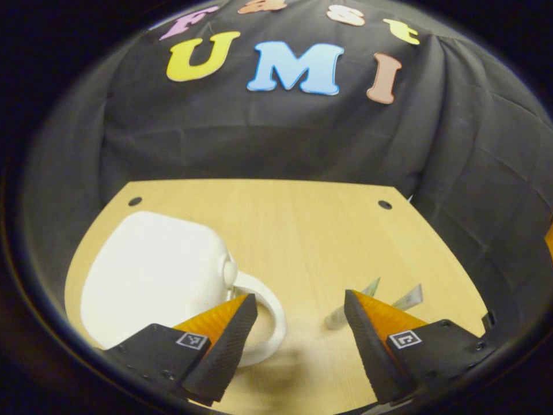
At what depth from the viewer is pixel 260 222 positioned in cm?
48.7

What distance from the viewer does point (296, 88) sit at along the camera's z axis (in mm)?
628

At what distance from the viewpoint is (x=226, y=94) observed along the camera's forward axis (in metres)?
0.642

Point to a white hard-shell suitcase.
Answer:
(154, 276)

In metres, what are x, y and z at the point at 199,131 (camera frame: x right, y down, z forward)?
(-0.373, -0.402, 0.743)

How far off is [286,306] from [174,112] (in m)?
0.962

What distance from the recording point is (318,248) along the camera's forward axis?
0.423 metres

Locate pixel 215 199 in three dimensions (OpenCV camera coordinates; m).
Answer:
(-0.194, -0.030, 0.558)

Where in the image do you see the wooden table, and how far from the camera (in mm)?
(289,224), 489 mm

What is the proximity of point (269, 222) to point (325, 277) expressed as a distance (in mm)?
218

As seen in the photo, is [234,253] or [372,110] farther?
[372,110]

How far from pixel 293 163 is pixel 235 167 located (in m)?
0.279

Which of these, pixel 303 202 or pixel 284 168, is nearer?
pixel 303 202

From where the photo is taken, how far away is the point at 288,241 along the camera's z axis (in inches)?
17.28

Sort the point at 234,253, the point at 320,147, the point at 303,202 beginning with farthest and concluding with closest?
the point at 320,147, the point at 303,202, the point at 234,253

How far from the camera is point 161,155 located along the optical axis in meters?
0.806

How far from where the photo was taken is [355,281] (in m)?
0.342

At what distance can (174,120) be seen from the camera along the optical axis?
69.5cm

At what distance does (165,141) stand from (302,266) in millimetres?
905
